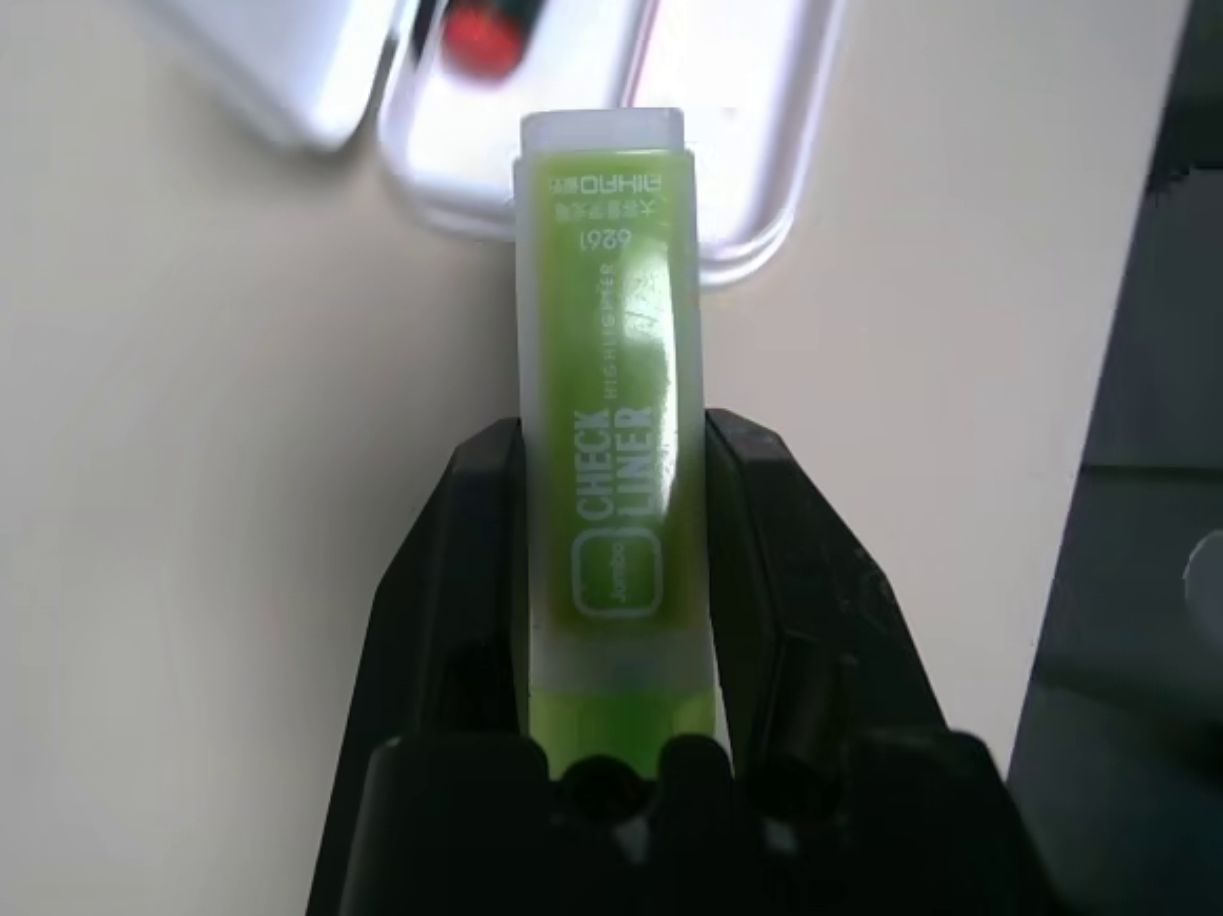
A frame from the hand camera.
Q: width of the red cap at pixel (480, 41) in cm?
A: 1.7
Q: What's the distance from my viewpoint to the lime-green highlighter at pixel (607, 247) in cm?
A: 11.0
